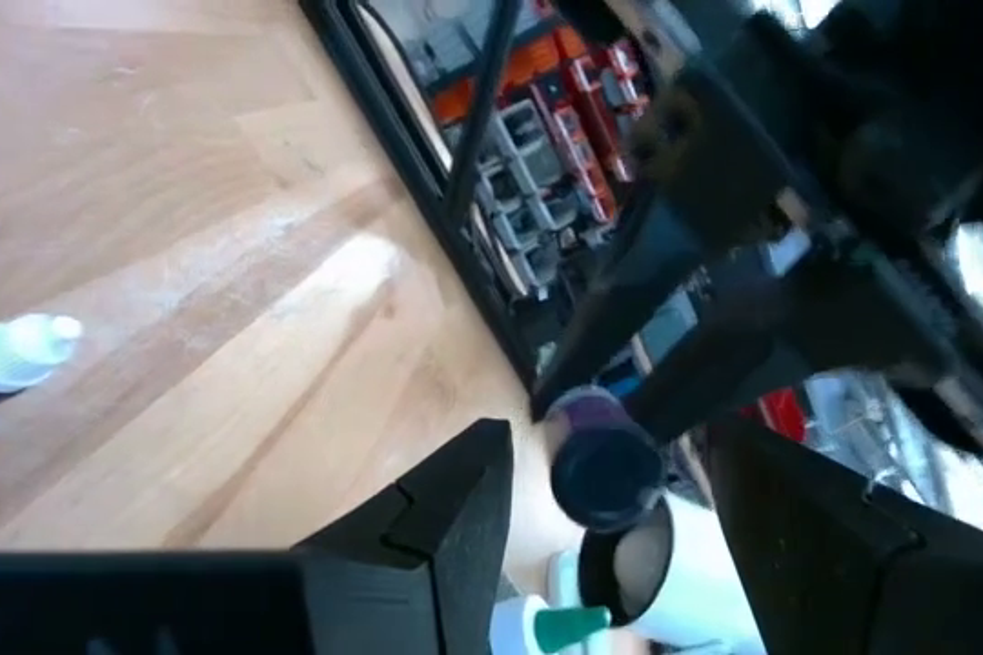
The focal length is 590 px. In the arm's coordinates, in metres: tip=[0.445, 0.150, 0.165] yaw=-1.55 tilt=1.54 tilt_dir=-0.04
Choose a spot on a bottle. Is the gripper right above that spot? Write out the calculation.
Bottle: at (24, 346)
Where the gripper would land: (611, 429)
Offset right in the image ≈ -0.065 m
Offset up in the image ≈ 0.037 m
Image right, in the arm's axes = (cos(yaw), sin(yaw)) = (cos(-1.55), sin(-1.55)) = (0.021, -1.000)
Image up, in the arm's axes = (-sin(yaw), cos(yaw)) = (1.000, 0.021)
Move = offset right × image right + offset up × image up = -0.065 × (0.021, -1.000) + 0.037 × (1.000, 0.021) = (0.036, 0.066) m
New position = tip + move = (0.445, 0.150) + (0.036, 0.066) = (0.481, 0.216) m
Length of the move = √(0.036² + 0.066²) = 0.075 m
Lined up (within 0.02 m)? 0.075 ≥ 0.02, so no
